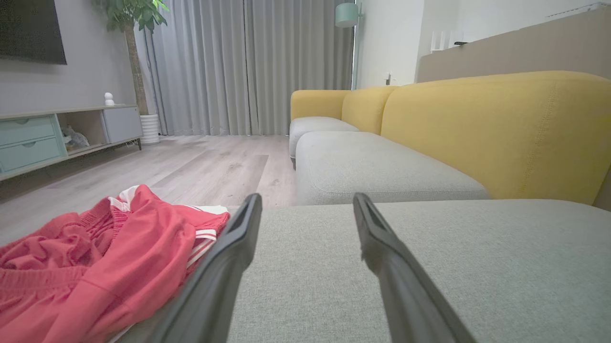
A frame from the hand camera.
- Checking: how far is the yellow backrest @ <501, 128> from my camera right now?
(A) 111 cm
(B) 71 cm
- (B) 71 cm
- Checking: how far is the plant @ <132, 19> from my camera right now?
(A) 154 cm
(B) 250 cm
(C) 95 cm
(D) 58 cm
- (B) 250 cm
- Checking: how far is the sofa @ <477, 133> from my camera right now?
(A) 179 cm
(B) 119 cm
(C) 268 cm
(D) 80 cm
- (D) 80 cm
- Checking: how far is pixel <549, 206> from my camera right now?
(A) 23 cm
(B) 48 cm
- (B) 48 cm
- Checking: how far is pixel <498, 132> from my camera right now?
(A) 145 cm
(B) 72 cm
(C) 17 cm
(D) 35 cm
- (B) 72 cm
